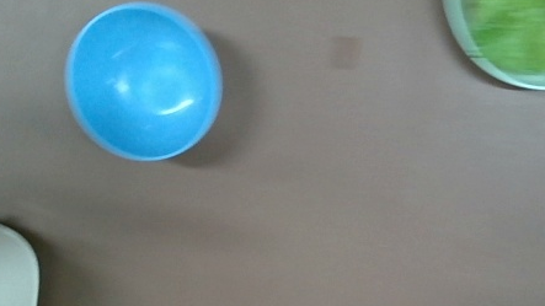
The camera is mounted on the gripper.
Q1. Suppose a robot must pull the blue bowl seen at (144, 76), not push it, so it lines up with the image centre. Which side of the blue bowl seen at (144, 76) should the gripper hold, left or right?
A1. right

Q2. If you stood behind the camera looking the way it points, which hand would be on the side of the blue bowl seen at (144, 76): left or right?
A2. left

